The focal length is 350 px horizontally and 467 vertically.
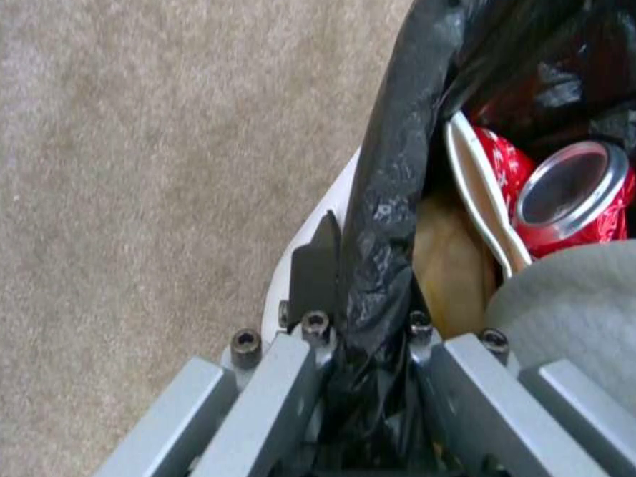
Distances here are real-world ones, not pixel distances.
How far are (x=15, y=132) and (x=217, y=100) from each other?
0.157 metres

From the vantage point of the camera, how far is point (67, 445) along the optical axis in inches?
10.08

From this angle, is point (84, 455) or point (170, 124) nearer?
point (84, 455)

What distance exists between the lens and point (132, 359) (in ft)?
0.917

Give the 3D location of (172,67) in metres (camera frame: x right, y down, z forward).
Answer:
(-0.133, -0.117, 0.314)

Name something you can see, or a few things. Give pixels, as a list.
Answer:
- black bag [387, 220]
- red can [574, 198]

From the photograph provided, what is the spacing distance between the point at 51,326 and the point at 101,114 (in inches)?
5.24

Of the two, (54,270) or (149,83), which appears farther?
(149,83)

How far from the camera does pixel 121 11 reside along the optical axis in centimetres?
29.9

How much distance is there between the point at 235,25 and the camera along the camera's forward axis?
344 millimetres

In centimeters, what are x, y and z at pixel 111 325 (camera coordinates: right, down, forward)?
(-16.6, 5.3, 27.5)

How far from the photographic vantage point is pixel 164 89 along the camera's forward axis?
0.309m

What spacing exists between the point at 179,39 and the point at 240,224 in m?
0.140

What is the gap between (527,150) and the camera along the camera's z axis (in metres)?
0.200

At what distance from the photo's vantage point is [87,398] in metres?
0.264

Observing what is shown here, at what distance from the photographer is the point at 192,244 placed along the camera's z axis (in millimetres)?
308

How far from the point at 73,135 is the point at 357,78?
0.930 feet

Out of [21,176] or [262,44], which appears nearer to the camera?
[21,176]
